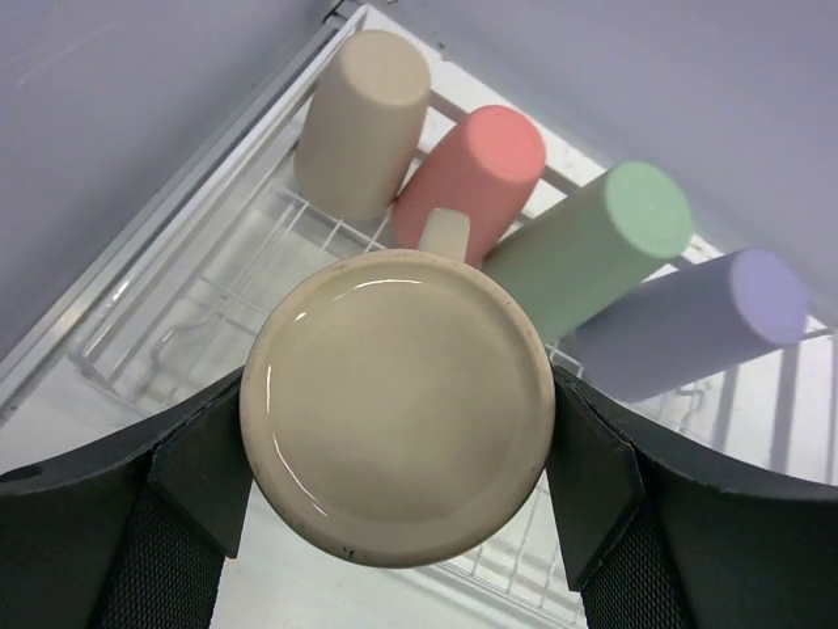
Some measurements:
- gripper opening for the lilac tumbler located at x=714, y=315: 0.068 m
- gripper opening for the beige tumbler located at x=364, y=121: 0.064 m
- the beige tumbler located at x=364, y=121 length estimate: 0.118 m
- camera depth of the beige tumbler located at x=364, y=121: 0.279 m
